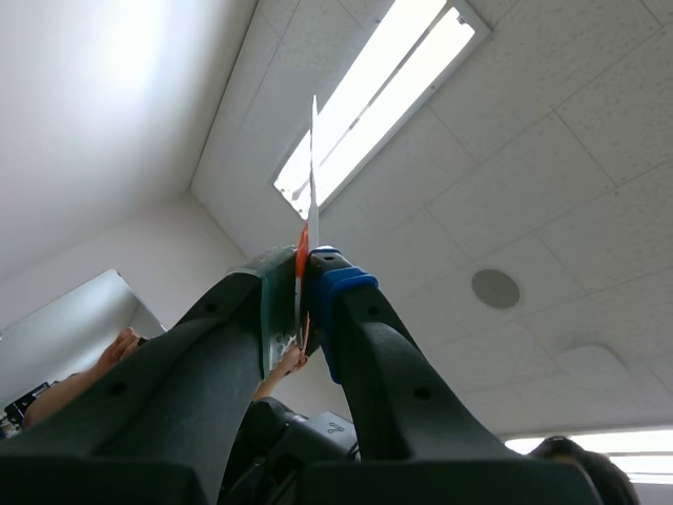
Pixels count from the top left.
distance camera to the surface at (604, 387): 5 ft
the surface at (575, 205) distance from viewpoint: 4 ft
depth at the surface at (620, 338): 4 ft
